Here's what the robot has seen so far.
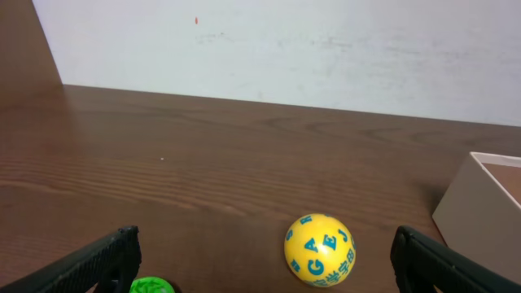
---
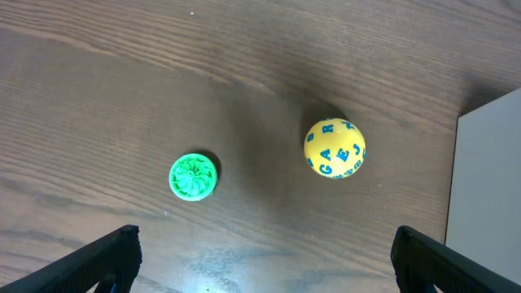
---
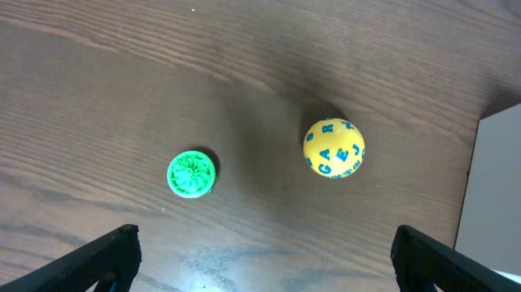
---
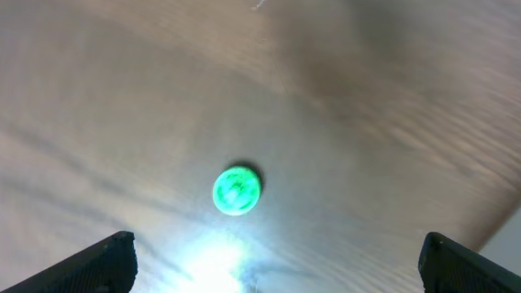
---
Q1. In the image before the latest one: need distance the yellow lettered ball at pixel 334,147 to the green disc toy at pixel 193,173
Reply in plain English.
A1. Straight line: 151 mm.

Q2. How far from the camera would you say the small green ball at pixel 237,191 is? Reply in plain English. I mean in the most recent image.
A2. The small green ball at pixel 237,191 sits about 340 mm away.

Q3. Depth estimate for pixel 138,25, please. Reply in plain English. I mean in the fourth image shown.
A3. About 392 mm.

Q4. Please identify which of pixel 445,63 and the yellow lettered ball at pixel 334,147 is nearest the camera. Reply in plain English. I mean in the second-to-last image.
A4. I'd say the yellow lettered ball at pixel 334,147.

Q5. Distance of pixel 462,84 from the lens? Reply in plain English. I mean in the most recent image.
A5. Looks like 351 mm.

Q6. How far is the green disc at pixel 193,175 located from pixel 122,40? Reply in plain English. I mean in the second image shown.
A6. Around 221 mm, point to point.

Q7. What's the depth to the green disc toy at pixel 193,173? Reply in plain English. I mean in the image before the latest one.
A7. Approximately 287 mm.

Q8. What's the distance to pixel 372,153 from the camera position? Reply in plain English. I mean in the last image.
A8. 354 mm or so.

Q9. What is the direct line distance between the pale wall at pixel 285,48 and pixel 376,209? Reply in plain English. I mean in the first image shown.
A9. ~353 mm

